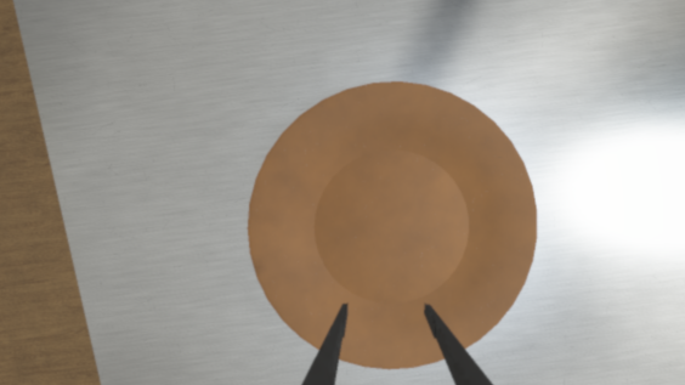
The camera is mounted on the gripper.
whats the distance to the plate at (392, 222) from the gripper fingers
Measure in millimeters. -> 118mm
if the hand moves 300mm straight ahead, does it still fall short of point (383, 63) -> No
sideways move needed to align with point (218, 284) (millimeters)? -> 146mm left
